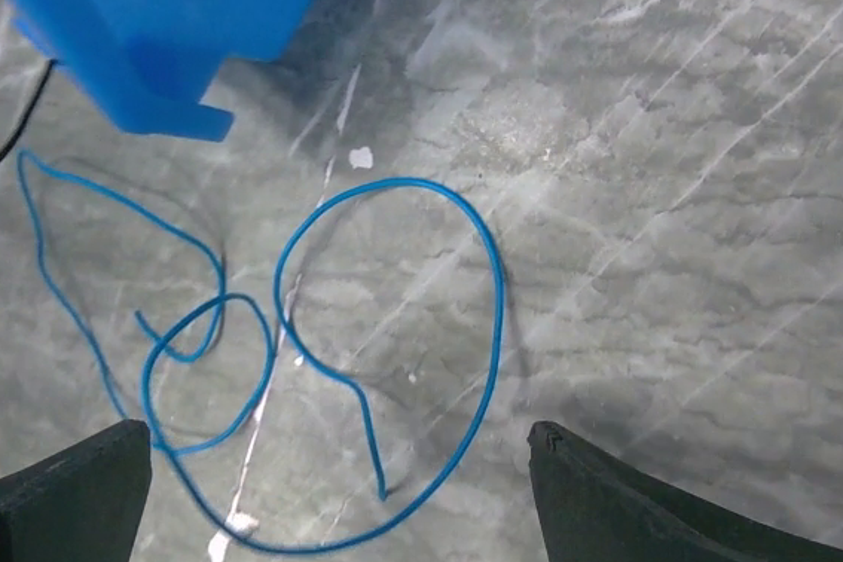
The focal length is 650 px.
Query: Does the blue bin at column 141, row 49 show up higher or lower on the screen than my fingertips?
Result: higher
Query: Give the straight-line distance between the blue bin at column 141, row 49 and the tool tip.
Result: 9.0 centimetres
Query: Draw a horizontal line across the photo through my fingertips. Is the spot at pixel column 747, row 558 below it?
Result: yes
